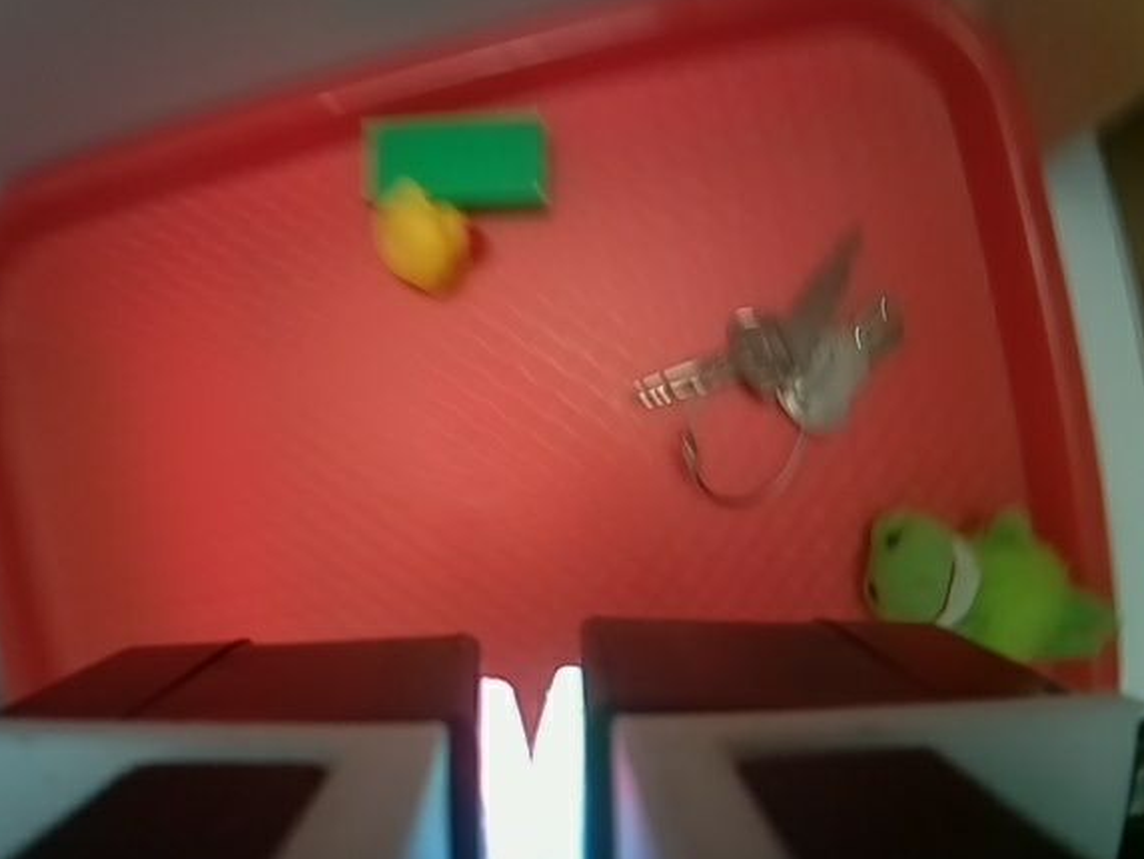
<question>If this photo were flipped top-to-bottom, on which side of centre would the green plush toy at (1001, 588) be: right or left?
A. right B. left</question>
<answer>A. right</answer>
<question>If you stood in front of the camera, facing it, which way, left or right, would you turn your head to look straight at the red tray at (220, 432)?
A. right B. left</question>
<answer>A. right</answer>
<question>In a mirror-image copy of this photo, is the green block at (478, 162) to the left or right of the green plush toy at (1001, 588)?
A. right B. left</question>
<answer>A. right</answer>
